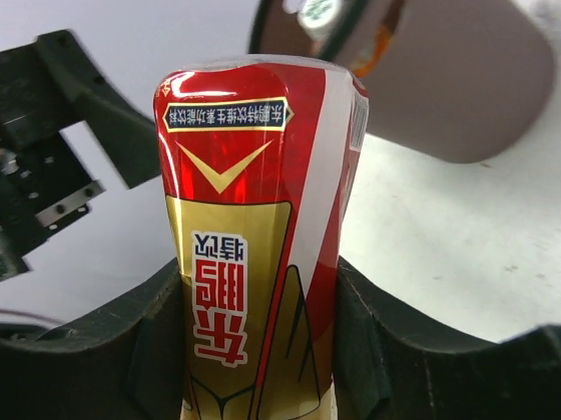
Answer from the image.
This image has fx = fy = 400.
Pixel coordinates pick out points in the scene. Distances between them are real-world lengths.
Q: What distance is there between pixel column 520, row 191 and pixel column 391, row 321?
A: 14.5 inches.
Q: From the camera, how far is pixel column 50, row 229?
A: 8.8 inches.
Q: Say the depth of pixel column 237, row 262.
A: 4.2 inches.
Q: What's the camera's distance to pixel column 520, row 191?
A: 15.2 inches.
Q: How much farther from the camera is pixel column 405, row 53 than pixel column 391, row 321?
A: 8.1 inches.
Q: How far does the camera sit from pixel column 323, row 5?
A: 10.4 inches.
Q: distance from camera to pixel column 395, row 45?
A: 11.1 inches.
